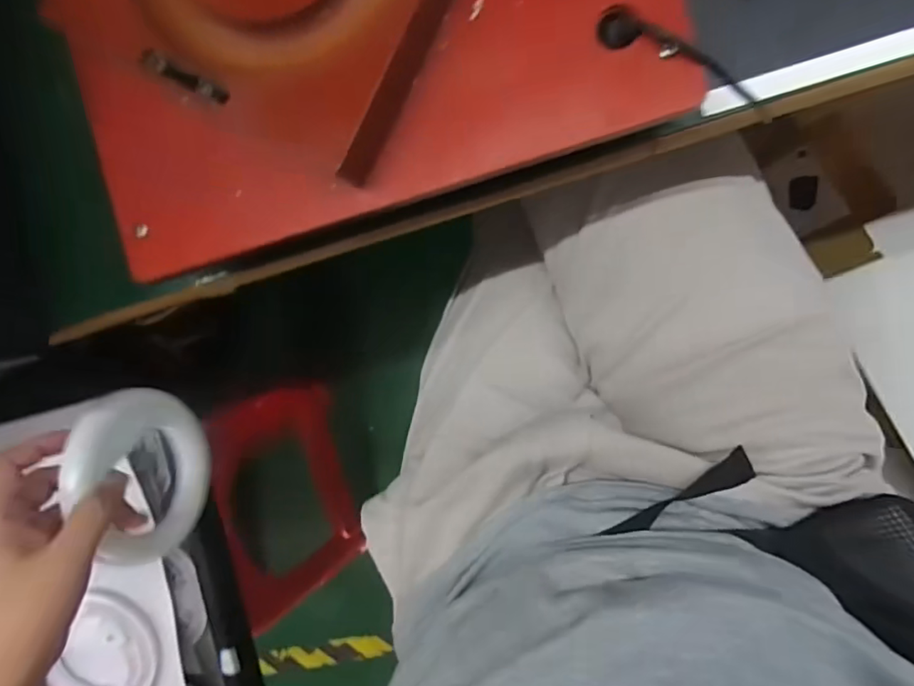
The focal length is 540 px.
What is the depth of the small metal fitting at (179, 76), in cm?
22.9
